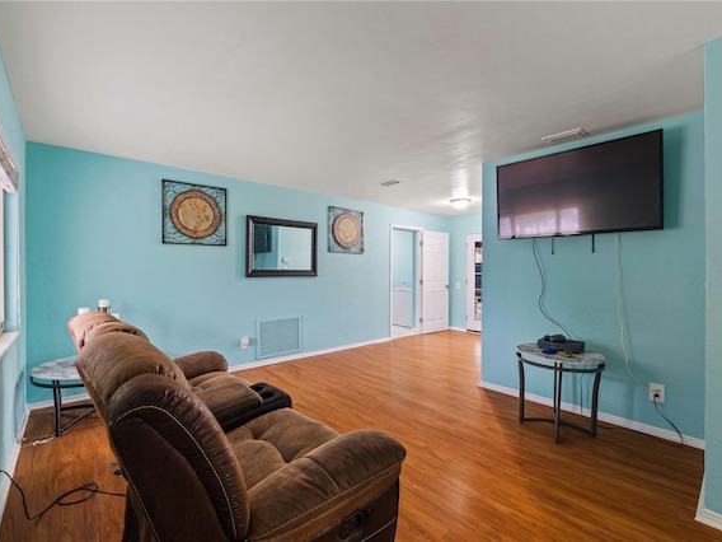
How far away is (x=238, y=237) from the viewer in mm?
4336

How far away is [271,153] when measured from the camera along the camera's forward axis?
133 inches

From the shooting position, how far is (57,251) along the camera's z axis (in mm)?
3191

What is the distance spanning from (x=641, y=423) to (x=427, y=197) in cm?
364

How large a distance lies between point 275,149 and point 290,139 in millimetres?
315

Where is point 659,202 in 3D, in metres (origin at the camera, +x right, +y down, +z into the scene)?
(2.11, -0.48, 2.52)

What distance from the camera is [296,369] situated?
14.3 ft

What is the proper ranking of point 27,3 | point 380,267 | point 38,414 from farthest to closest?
1. point 380,267
2. point 38,414
3. point 27,3

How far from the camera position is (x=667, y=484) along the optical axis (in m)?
2.07

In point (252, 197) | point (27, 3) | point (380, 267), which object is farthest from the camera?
point (380, 267)

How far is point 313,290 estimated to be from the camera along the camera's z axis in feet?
16.6

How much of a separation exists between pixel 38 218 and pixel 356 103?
2.99 metres

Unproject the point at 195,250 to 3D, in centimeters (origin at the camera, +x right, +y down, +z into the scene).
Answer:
(-188, -24, 399)

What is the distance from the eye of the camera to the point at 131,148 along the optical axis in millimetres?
3229

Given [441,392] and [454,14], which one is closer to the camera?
[454,14]

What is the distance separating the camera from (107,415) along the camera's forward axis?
856 mm

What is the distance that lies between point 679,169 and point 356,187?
3231 mm

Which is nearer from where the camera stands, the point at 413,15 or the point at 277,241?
the point at 413,15

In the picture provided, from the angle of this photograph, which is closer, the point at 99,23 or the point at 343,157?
the point at 99,23

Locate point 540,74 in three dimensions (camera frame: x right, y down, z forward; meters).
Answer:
(1.01, -1.11, 2.00)

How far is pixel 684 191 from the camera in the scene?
2.57 metres

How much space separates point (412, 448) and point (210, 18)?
2739mm

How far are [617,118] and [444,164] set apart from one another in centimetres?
148
